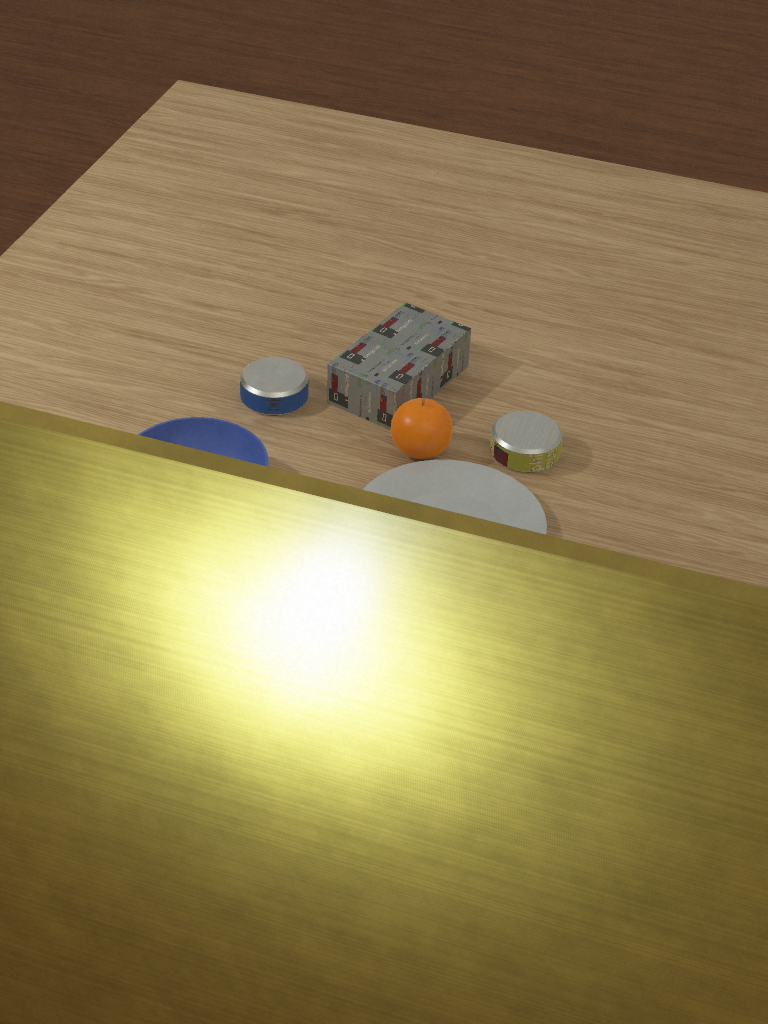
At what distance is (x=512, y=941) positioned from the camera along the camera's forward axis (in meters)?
1.566

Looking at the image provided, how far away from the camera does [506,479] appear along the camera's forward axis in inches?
78.88

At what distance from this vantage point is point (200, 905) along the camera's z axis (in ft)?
5.560

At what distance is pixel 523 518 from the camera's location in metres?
1.955

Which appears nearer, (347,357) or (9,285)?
(347,357)

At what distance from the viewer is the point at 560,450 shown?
6.734ft

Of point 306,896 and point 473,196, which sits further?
point 473,196

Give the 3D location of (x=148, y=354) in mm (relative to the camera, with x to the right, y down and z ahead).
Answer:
(-303, -203, 2199)

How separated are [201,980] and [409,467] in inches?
24.75

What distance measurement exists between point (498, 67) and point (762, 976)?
10.931 ft

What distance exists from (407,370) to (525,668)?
2.623ft

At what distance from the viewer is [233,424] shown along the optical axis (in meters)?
2.004

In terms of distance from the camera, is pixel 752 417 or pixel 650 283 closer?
pixel 752 417

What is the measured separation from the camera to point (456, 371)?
2.179m

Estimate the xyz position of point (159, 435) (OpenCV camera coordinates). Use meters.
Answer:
(-0.263, -0.089, 2.001)

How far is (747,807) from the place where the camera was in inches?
53.68

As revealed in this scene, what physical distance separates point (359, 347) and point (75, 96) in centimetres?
236.0
